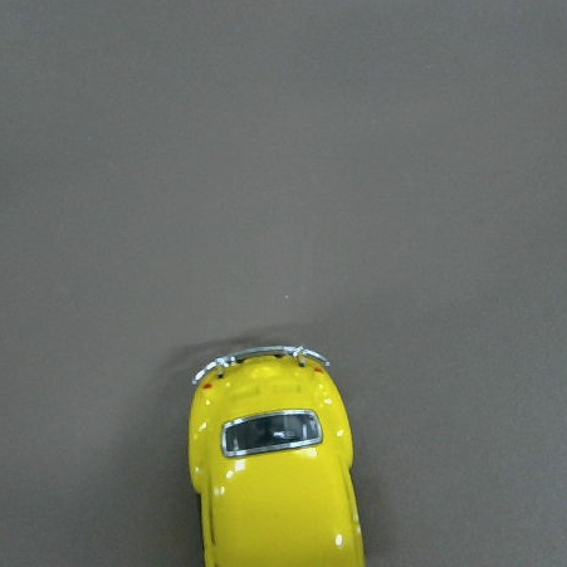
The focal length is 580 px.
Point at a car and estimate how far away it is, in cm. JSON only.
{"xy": [270, 441], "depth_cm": 14.9}
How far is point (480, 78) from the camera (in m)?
0.218
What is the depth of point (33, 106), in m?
0.207
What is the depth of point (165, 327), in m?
0.192
